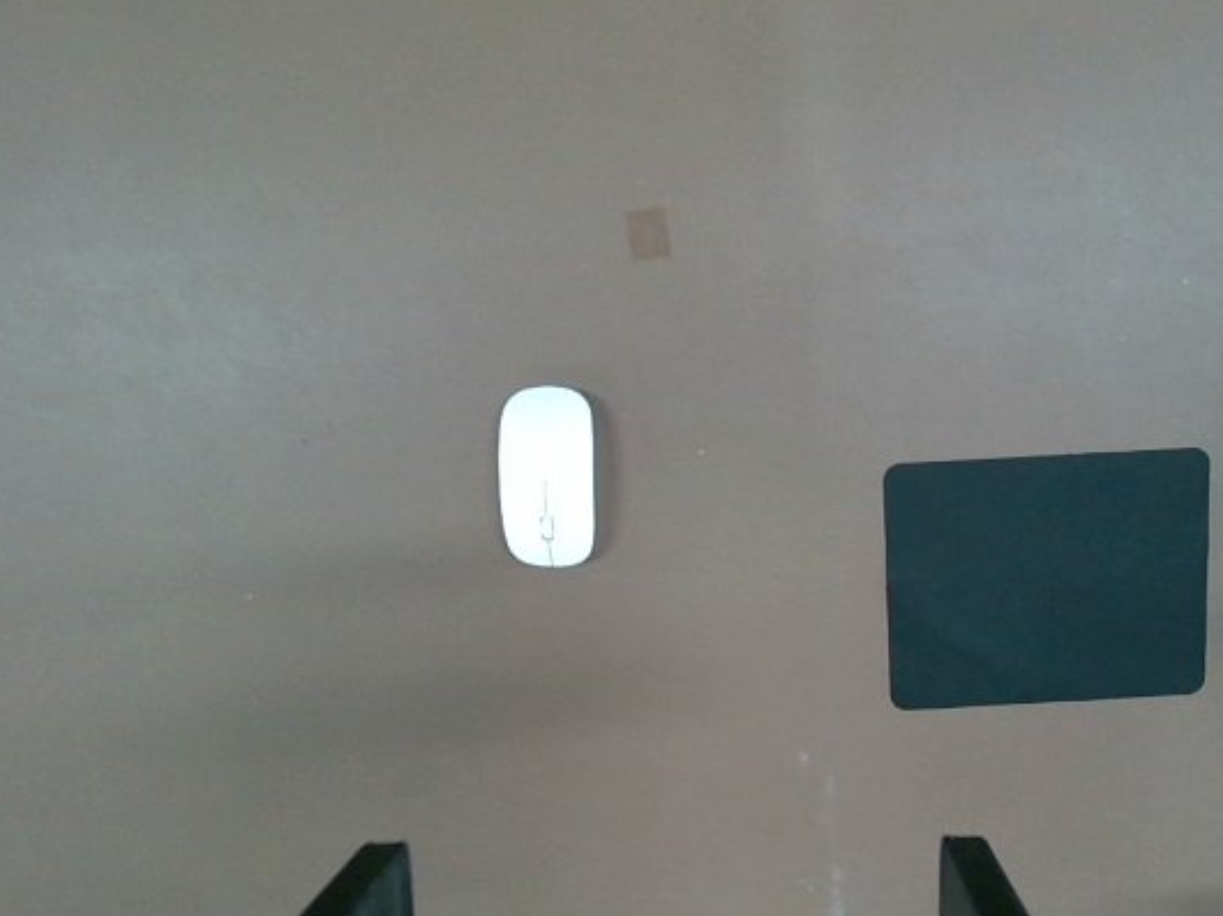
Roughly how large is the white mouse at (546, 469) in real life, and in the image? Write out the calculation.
Physical size ≈ 11.2 cm
Opposite edges: (546, 386), (546, 566)
Size in pixels = 566 − 386 = 180 px
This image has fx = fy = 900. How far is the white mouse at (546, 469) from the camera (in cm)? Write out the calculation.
Depth = focal length × physical size ÷ size in pixels = 900 × 11.2 ÷ 180 = 56.0 cm
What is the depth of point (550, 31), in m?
0.520
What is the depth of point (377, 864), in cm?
13.9
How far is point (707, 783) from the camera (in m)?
0.597
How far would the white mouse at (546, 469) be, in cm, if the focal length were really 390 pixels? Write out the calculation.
Depth = focal length × physical size ÷ size in pixels = 390 × 11.2 ÷ 180 = 24.3 cm
